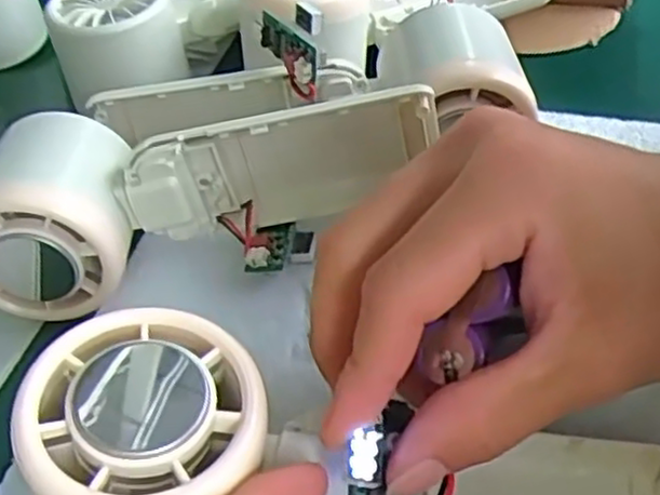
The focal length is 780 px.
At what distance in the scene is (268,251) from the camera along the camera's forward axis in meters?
0.272

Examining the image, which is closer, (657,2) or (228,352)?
(228,352)

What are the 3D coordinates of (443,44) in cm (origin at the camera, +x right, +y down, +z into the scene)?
(4.7, -8.3, 32.0)

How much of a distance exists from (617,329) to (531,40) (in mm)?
259

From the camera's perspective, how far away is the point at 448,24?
1.025 ft

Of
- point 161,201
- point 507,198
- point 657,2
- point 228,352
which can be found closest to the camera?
point 507,198

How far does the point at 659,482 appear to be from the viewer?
21.0 centimetres

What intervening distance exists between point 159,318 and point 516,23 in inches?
11.03

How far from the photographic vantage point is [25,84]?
0.430 meters

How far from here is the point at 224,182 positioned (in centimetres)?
27.3

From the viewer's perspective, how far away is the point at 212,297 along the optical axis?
26.9cm

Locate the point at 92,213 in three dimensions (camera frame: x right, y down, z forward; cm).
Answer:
(-7.7, -1.1, 25.2)

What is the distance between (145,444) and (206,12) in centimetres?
23.8

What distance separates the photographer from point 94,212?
0.831 feet

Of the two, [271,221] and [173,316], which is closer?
[173,316]

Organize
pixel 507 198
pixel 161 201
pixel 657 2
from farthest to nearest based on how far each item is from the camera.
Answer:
pixel 657 2
pixel 161 201
pixel 507 198

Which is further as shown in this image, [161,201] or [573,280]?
[161,201]

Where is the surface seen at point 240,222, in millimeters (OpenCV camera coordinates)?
(-33, -9, 283)

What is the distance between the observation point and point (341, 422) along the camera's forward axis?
18.0 cm

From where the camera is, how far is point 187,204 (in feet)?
0.882

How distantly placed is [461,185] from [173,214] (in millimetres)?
127

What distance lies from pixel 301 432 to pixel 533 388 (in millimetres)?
59
